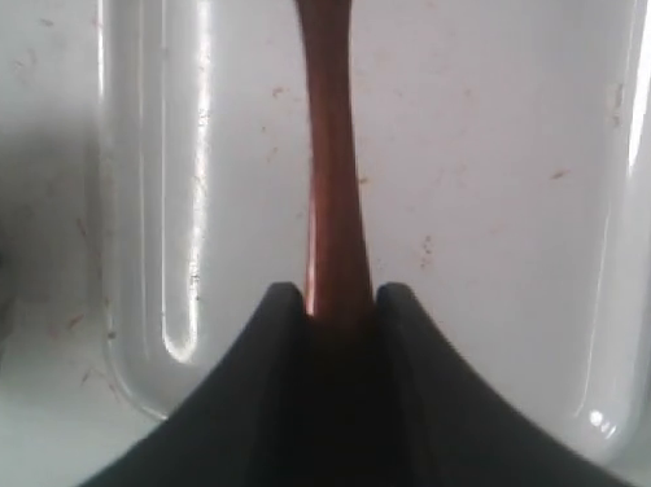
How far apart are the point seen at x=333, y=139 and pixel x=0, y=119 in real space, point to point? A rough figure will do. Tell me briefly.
Straight-line distance, the point seen at x=333, y=139 to pixel x=0, y=119: 216 mm.
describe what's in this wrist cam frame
Dark gripper fingers at the bottom edge are on a long, slim reddish-brown object over a white tray with raised edges, with small reddish specks scattered around.
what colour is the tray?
white or very pale grey
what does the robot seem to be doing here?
It looks to be holding or gripping a long, slim object over a tray.
